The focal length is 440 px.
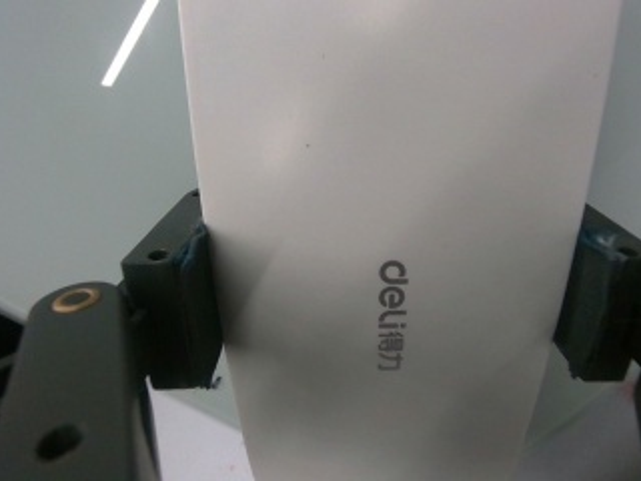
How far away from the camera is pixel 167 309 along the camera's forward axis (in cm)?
8.0

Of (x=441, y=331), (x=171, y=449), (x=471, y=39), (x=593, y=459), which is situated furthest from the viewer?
(x=171, y=449)

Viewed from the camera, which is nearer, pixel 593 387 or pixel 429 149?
pixel 429 149

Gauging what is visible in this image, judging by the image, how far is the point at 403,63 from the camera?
0.246 feet

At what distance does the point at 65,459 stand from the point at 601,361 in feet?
0.28

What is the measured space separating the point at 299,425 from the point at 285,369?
1.7 cm

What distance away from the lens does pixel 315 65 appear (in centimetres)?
7.7

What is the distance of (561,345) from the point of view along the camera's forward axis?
3.53 inches

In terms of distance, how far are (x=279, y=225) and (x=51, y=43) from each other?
16.8 cm

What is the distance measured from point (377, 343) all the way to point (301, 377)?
0.065 ft

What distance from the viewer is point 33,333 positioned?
0.226 feet

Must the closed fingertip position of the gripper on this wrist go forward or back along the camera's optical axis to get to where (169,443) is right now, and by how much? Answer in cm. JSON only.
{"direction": "forward", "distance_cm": 19.6}

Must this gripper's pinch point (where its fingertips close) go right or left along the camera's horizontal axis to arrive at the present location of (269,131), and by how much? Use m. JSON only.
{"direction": "left", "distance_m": 0.022}

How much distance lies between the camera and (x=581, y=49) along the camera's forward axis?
71mm

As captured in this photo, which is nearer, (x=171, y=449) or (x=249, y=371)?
(x=249, y=371)

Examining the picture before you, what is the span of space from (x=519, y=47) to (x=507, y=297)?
0.05 metres

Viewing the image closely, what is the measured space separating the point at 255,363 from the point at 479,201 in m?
0.06

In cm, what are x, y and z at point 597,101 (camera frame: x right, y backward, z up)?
(5.0, -7.4, 2.5)

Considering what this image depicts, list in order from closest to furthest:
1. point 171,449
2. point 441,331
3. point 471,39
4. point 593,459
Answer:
point 471,39, point 441,331, point 593,459, point 171,449

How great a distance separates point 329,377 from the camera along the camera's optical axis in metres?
0.10

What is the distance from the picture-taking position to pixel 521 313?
90 millimetres

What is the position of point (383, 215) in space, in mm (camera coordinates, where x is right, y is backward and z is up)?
(12, -85, 5)

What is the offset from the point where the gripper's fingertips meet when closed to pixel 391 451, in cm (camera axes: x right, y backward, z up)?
(0.5, -0.2, -5.8)

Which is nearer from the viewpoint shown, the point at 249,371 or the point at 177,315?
the point at 177,315

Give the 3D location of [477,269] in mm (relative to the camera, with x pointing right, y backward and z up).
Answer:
(32, -87, -6)

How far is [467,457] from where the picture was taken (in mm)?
109

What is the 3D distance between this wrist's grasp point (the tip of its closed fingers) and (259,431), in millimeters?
59
